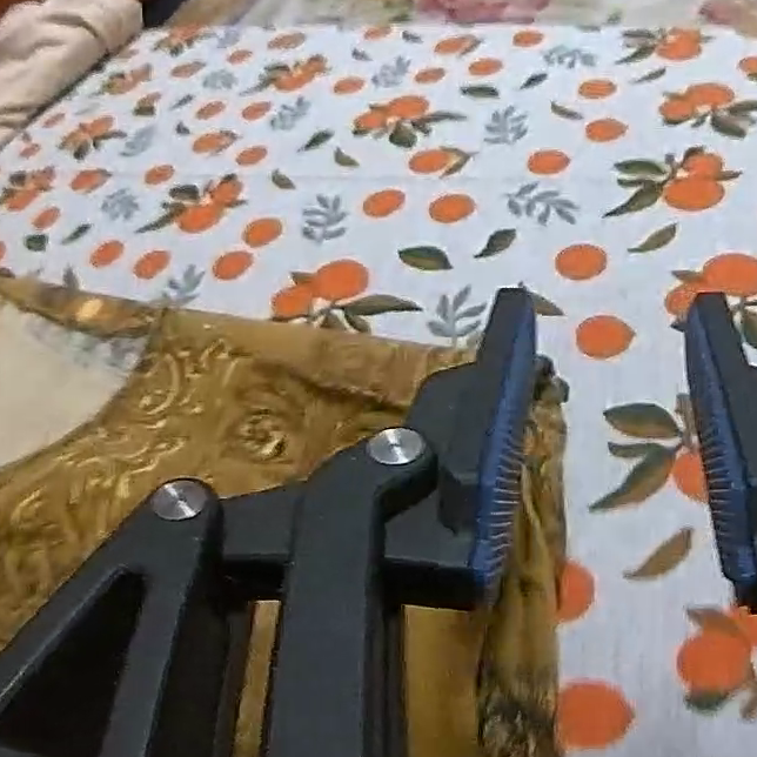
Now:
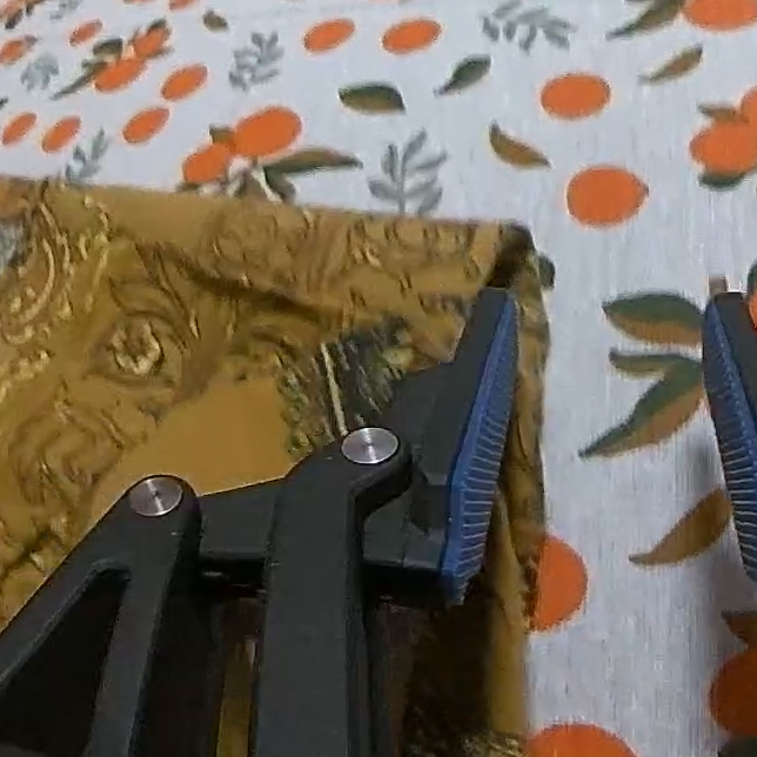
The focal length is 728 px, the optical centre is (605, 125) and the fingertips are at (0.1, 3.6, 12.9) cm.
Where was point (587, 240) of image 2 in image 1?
[591, 367]
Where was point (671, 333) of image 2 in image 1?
[650, 430]
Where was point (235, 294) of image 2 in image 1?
[343, 399]
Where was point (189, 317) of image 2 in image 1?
[304, 415]
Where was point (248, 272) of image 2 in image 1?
[351, 383]
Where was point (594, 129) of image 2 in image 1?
[595, 288]
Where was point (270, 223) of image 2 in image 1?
[364, 350]
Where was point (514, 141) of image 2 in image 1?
[536, 296]
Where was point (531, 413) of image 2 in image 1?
[556, 480]
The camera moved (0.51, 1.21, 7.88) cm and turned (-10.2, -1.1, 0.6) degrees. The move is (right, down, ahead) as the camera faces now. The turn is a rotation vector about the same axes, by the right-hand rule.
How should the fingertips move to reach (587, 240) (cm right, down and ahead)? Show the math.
Match in image 1: (591, 367)
Lens distortion: small
Corrected for the turn = (591, 367) rotated by (10.2, 1.1, -0.6) degrees = (607, 230)
Shift in x = 607 - 587 = 20 px
Pixels from centre = 607 - 605 = 2 px
Depth = (focal length · move right - pixels from centre · move ahead) / shift = (728 · 0.51 - 2 · 7.88) / 20 = (371.28 - 15.76) / 20 = 355.52 / 20 = 17.8 cm
Right of the camera = (x - centre x) · depth / focal length = (587 - 605) · 17.8 / 728 = -0.4 cm
Down from the camera = (y - centre y) · depth / focal length = (240 - 125) · 17.8 / 728 = 2.8 cm
Offset = (right, down, depth) - fingertips = (-0.4, 2.8, 17.8) - (0.1, 3.6, 12.9) = (-0.5, -0.8, 4.9) cm
If I closed now, would that point be between the fingertips? no
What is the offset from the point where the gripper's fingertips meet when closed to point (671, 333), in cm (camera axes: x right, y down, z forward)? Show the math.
Match in image 1: (650, 430)
Lens distortion: too large to triangulate
Depth by eye ≈ 15.9 cm
Right of the camera ≈ 1.5 cm
Down from the camera ≈ 4.7 cm
Offset = (right, down, depth) - fingertips = (1.5, 4.7, 15.9) - (0.1, 3.6, 12.9) = (1.4, 1.1, 3.0) cm
If I closed now, would that point be between the fingertips? no
